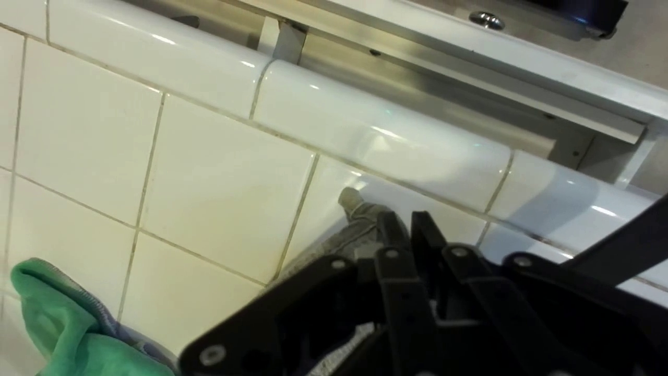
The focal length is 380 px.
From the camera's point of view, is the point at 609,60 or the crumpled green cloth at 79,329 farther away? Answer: point at 609,60
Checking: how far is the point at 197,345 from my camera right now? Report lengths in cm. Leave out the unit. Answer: 8.8
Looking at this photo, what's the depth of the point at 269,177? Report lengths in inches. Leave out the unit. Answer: 10.1
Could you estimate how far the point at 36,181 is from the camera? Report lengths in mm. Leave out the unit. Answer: 299
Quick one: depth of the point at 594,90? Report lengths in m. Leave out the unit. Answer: 0.255
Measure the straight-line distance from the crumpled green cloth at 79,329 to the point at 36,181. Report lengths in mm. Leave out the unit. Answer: 119
